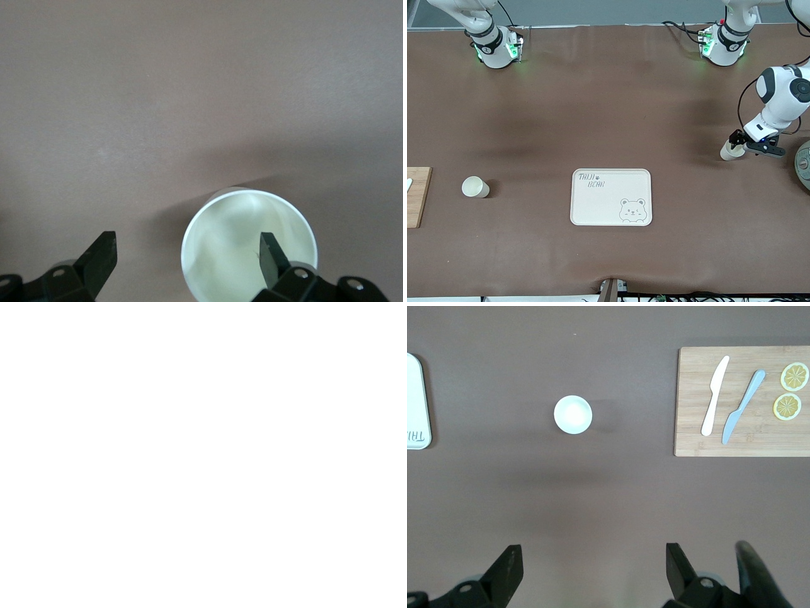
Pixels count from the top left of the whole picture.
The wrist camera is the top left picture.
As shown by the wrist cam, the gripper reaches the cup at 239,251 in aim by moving down.
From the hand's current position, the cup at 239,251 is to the right.
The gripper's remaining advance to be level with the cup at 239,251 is 0.043 metres.
